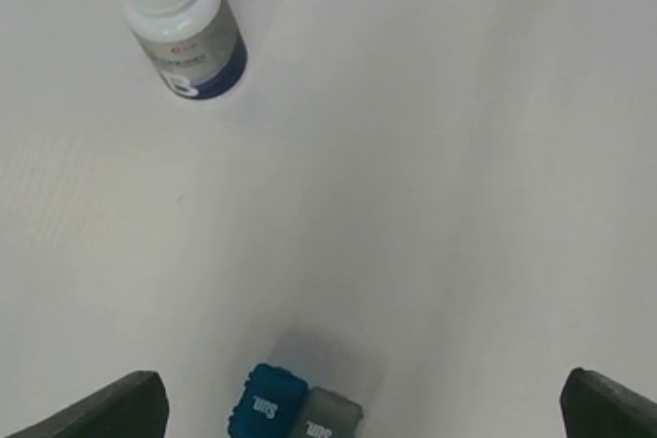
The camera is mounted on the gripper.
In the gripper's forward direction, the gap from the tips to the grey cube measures 0.08 meters.
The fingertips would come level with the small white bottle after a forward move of 0.23 meters.
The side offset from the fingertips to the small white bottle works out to 0.09 meters left.
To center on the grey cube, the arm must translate left.
